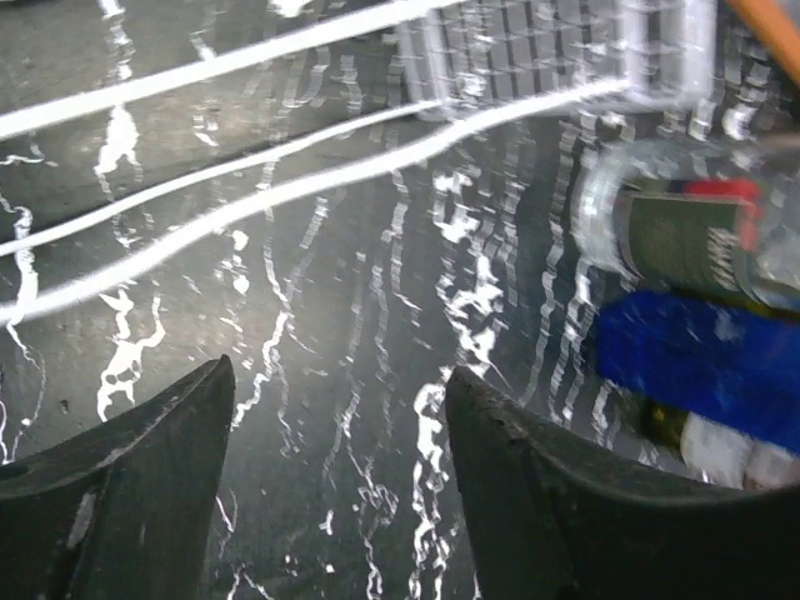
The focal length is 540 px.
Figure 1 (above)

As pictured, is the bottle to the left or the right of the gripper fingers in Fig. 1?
right

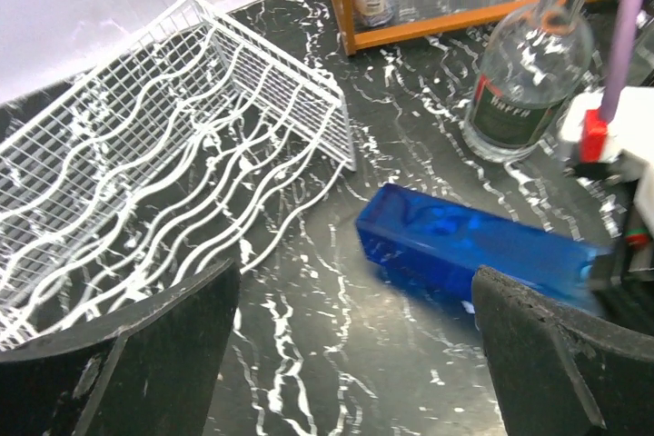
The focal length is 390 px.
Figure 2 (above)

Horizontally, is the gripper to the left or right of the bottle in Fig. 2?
left

